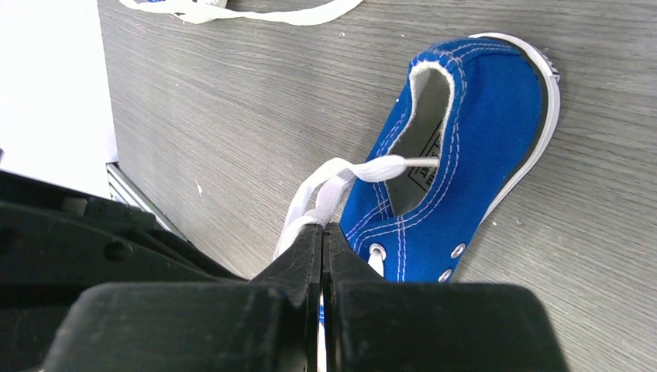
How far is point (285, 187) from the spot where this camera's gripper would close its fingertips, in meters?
0.15

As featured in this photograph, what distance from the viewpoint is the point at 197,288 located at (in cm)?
3.4

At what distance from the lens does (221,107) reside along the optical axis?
0.34 metres

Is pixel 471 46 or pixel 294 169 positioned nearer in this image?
pixel 471 46

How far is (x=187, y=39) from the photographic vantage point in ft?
1.16

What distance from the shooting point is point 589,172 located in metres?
0.14

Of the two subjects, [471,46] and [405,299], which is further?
[471,46]

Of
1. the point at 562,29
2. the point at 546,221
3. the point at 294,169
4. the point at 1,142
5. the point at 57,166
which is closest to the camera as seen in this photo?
the point at 562,29

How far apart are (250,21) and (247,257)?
0.786 feet

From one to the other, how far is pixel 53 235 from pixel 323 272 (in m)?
0.09

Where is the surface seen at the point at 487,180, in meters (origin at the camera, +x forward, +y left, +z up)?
(0.127, -0.060, 0.002)

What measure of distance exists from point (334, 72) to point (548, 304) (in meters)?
0.19

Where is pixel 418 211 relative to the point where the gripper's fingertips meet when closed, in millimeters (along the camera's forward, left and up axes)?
(-13, -39, 7)

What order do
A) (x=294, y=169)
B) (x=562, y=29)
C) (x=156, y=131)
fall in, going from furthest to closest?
(x=156, y=131), (x=294, y=169), (x=562, y=29)

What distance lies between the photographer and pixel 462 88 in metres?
0.10

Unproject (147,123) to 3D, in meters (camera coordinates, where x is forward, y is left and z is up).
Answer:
(0.489, 0.268, 0.093)

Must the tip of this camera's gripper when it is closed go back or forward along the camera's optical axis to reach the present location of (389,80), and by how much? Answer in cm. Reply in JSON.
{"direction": "forward", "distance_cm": 5.3}

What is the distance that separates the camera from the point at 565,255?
0.16 meters

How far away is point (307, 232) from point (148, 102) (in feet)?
1.47

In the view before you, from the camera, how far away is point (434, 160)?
0.13 m

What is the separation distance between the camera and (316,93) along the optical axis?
9.67 inches

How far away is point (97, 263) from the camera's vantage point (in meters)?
0.12

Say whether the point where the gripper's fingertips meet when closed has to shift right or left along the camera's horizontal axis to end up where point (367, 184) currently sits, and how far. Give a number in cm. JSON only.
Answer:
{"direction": "right", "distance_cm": 2.1}

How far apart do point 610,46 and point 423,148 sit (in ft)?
0.28

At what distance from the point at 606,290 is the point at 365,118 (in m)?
0.15

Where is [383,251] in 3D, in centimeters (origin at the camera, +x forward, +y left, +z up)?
(15.7, -2.5, -3.0)

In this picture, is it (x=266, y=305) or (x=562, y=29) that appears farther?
(x=562, y=29)
